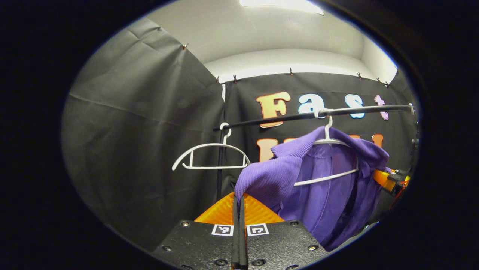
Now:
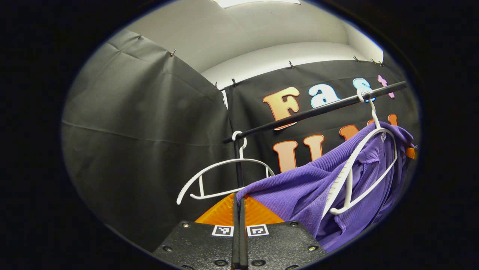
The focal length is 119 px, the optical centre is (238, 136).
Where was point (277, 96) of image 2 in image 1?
[270, 98]
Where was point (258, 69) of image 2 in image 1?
[261, 68]
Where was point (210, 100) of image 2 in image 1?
[210, 91]
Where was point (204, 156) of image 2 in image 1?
[196, 140]
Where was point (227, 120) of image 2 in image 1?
[221, 112]
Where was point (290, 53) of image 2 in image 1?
[294, 58]
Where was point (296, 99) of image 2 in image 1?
[286, 103]
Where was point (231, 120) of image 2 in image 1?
[225, 112]
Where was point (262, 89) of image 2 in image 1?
[258, 89]
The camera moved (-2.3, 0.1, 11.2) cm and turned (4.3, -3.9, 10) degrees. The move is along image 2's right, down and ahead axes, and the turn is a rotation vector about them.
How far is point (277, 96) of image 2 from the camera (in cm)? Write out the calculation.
Same point in image 1: (270, 98)
Lens distortion: too large to triangulate
Estimated depth ≈ 77.1 cm
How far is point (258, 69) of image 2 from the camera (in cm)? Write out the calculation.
Same point in image 1: (261, 68)
Lens distortion: too large to triangulate
Estimated depth ≈ 152.3 cm
